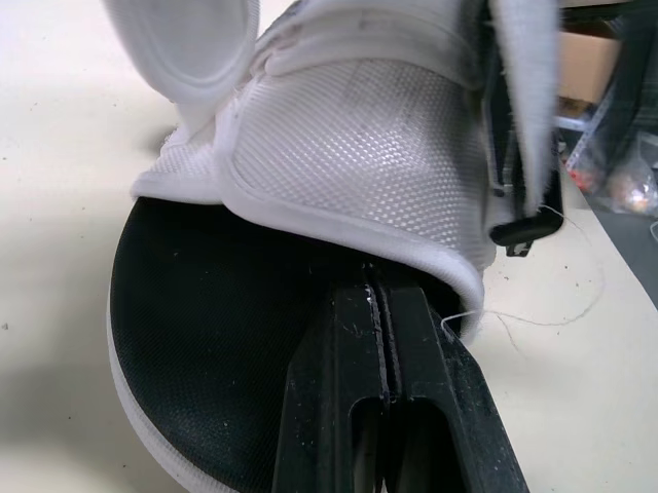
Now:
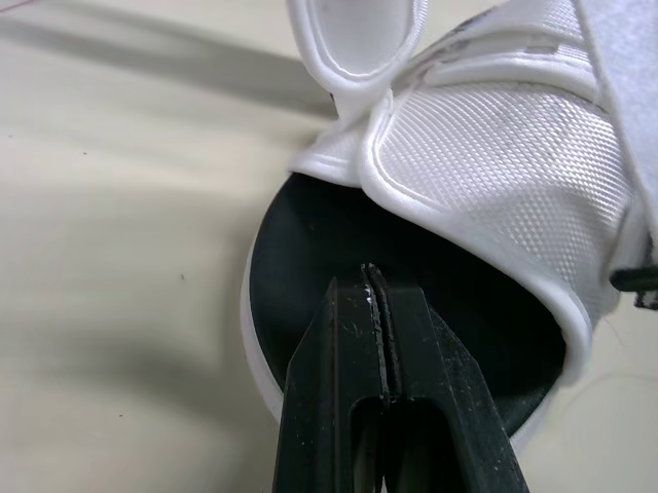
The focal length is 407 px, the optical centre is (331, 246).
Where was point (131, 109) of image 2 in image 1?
out of view
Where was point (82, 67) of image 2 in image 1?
out of view
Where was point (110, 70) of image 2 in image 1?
out of view
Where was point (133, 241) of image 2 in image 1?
out of view
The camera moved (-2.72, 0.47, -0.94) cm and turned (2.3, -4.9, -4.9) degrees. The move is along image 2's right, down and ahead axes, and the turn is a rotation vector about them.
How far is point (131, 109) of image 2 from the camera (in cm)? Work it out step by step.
Same point in image 1: out of view, so can't triangulate
Depth ~ 18.0 cm
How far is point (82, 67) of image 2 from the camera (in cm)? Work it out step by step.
Same point in image 1: out of view, so can't triangulate
Depth ~ 20.1 cm
